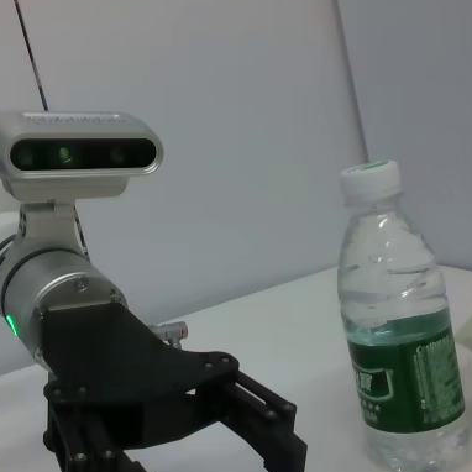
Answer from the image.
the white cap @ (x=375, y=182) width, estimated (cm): 2
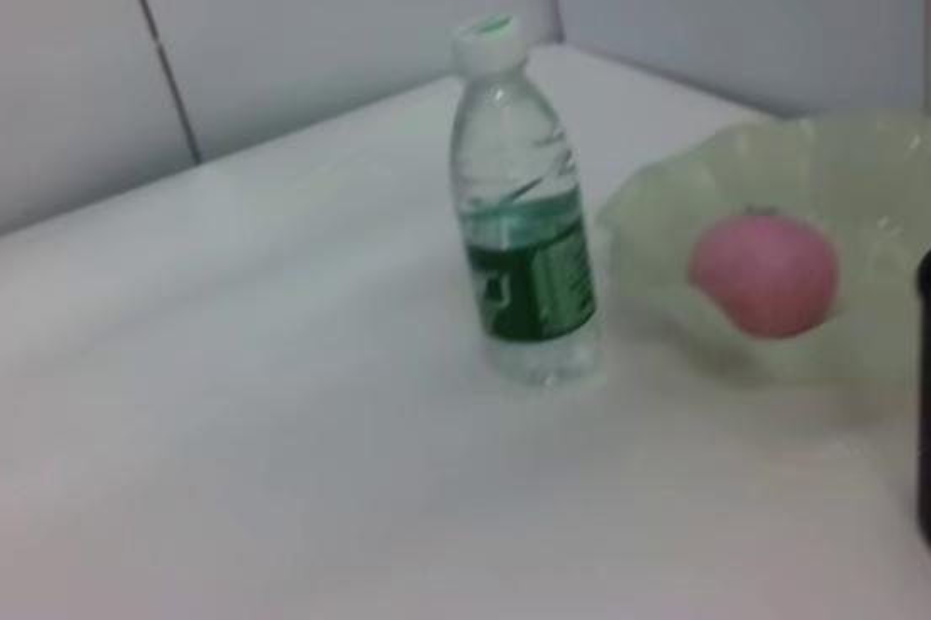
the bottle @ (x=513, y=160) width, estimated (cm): 6
